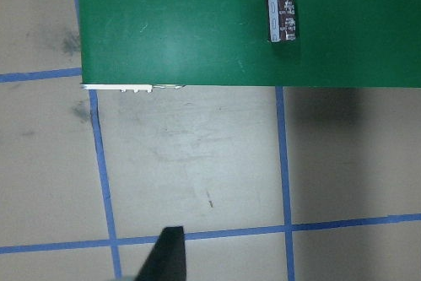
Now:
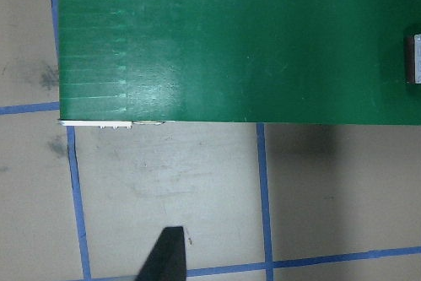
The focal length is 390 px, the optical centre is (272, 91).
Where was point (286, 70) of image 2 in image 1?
[305, 32]
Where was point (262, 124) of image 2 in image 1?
[281, 88]
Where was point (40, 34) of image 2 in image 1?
[60, 0]
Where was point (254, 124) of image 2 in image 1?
[273, 88]
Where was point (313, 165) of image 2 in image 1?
[332, 130]
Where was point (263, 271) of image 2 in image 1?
[282, 234]
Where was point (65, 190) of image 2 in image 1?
[89, 153]
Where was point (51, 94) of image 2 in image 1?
[73, 60]
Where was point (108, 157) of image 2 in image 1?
[130, 121]
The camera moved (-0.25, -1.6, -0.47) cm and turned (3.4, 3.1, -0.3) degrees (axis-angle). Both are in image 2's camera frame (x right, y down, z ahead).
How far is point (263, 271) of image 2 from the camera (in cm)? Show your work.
Same point in image 1: (282, 234)
Lens distortion: small
Corrected for the turn = (282, 234) rotated by (-3.4, -3.1, 0.3) degrees = (260, 261)
Disparity in y = 261 - 271 = -10 px
Pixels from centre = 261 - 91 = 170 px
Depth = (focal length · move down - pixels from centre · move ahead) / disparity = (390 · (-1.6) - 170 · (-0.47)) / (-10) = (-624 - (-79.9)) / (-10) = -544.1 / (-10) = 54.4 cm
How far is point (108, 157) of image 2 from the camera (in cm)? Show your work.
Same point in image 1: (130, 121)
Lens distortion: small
Corrected for the turn = (130, 121) rotated by (-3.4, -3.1, 0.3) degrees = (104, 145)
Disparity in y = 145 - 157 = -12 px
Pixels from centre = 145 - 91 = 54 px
Depth = (focal length · move down - pixels from centre · move ahead) / disparity = (390 · (-1.6) - 54 · (-0.47)) / (-12) = (-624 - (-25.38)) / (-12) = -598.62 / (-12) = 49.9 cm
